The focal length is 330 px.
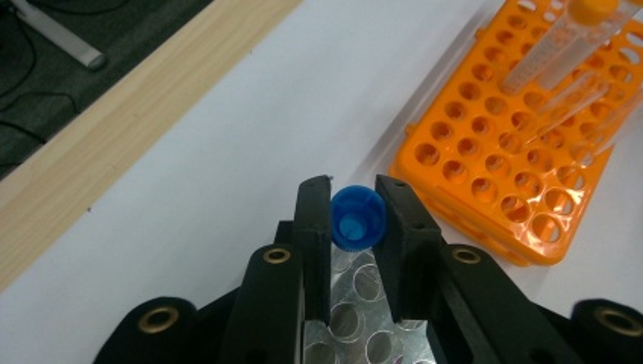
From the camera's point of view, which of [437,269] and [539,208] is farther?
[539,208]

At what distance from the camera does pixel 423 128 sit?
9.33 inches

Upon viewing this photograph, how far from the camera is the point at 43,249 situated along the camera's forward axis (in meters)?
0.27

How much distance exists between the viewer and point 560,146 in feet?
0.78

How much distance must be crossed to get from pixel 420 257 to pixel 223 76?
28.6 centimetres

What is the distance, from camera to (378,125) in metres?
0.29

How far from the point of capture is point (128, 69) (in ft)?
3.78

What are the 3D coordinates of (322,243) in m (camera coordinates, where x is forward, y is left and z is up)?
(0.078, 0.000, -0.014)

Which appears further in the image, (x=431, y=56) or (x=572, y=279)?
(x=431, y=56)

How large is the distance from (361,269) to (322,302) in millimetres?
101

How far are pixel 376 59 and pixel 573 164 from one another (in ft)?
0.61

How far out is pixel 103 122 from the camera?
0.32 m

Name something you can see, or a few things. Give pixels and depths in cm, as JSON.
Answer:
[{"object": "blue-capped tube", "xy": [357, 220], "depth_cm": 9.6}]

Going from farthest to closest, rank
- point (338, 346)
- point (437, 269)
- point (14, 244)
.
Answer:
point (14, 244), point (338, 346), point (437, 269)

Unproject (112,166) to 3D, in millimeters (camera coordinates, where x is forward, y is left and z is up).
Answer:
(299, 191, 15)

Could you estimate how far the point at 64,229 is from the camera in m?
0.28

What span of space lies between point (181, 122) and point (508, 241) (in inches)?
10.84

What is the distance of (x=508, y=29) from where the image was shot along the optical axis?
0.27 meters
